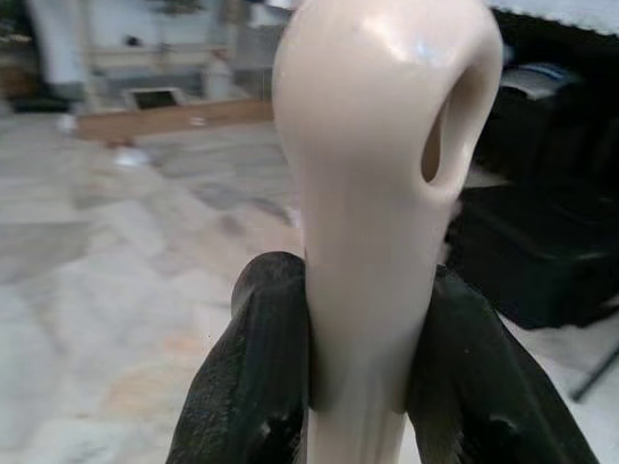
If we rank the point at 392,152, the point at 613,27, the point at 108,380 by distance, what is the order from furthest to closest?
the point at 613,27 > the point at 108,380 > the point at 392,152

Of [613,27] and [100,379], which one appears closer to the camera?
[100,379]

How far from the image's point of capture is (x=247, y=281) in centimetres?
8.0

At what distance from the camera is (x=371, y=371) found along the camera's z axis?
3.01 inches

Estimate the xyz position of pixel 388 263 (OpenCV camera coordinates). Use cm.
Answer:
(1.1, 0.4, 6.5)

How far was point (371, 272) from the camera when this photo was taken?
6.6 centimetres

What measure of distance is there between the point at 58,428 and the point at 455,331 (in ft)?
3.268

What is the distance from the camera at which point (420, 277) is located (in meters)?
0.068

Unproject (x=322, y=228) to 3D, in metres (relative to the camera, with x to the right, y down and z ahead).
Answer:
(0.002, -0.001, 0.065)

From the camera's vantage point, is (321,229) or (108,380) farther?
(108,380)

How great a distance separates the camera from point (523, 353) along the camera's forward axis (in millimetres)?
67

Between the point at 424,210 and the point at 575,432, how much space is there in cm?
3.6

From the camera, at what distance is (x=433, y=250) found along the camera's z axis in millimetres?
68

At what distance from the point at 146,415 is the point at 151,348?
0.527ft

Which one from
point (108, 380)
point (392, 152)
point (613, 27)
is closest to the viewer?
point (392, 152)

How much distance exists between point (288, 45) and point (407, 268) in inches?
1.38

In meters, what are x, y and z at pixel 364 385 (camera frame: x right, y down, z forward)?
(0.009, 0.026, 0.078)

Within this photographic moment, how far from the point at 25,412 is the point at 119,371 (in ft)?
0.568

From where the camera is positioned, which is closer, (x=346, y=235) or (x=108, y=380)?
(x=346, y=235)

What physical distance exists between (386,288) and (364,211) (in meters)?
0.013

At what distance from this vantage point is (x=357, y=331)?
0.071 metres

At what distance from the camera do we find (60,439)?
2.794ft

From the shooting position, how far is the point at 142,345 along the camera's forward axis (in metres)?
1.017
